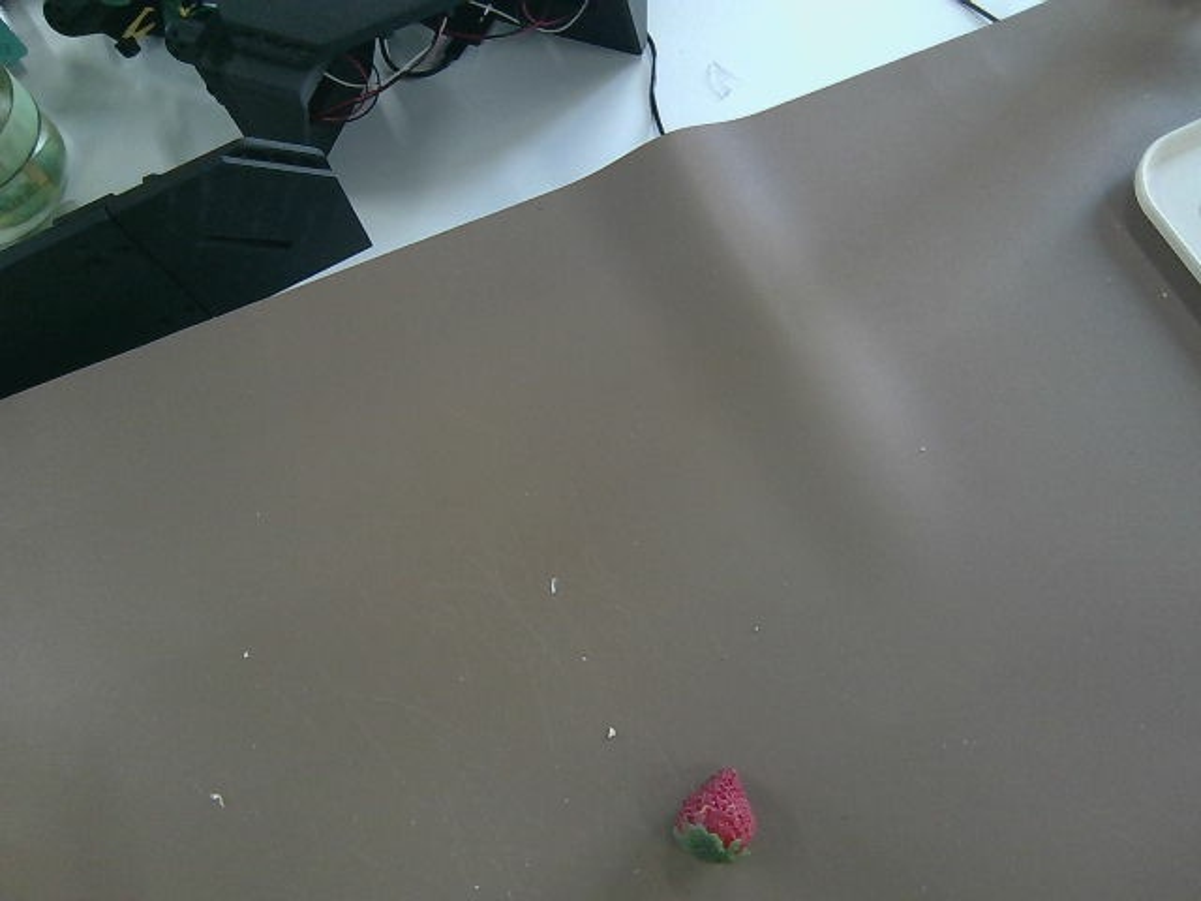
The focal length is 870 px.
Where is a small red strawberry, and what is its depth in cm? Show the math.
Pixel: (715, 821)
Endpoints: (690, 850), (745, 795)
Size in the image = √((745 - 690)² + (850 - 795)²) = 78 px
Real size ≈ 3.2 cm
Depth = focal length · real size / size in the image = 870 · 3.2 / 78 = 35.7 cm
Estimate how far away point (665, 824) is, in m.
0.38
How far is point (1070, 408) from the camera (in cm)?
42.7
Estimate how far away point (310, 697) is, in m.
0.40
